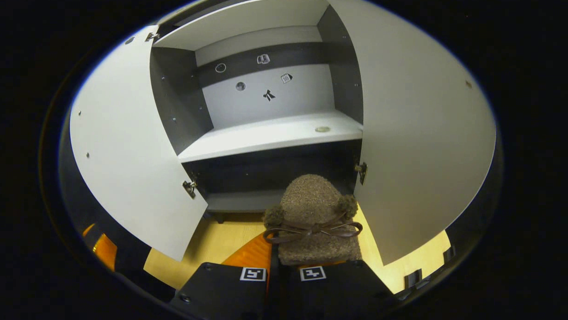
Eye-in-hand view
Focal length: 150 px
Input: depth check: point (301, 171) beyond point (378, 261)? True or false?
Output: True.
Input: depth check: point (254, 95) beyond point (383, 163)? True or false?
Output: True.
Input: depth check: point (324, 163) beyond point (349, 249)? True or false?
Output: True.
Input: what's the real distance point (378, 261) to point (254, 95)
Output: About 75.3 cm.
